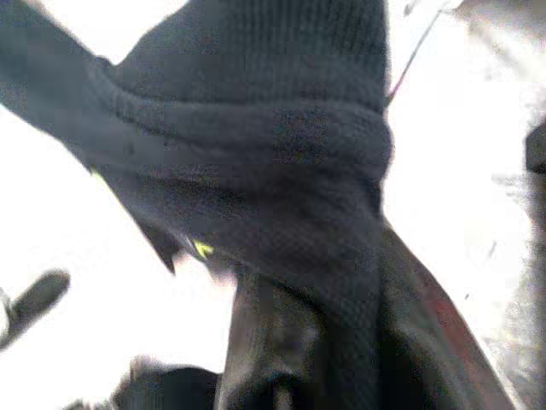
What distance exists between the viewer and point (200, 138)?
0.209ft

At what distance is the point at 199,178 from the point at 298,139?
0.022 metres

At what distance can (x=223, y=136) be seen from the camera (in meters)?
0.061

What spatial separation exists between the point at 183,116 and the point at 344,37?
32 millimetres

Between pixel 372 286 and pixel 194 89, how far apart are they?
0.048 meters

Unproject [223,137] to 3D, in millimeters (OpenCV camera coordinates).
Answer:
(-9, -11, 61)

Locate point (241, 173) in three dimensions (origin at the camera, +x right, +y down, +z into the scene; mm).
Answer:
(-6, -5, 62)

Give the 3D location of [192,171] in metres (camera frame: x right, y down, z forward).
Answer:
(-0.016, -0.006, 0.067)

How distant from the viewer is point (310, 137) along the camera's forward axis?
56 millimetres

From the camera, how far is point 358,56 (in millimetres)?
57

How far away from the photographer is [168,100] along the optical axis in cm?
7.0

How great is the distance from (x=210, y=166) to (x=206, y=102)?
12 mm

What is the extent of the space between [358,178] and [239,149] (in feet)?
0.069

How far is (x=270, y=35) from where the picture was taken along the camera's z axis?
5.8cm

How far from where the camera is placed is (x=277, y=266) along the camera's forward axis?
5.8cm

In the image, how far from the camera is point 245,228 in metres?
0.061

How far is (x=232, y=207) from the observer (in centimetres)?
6.4
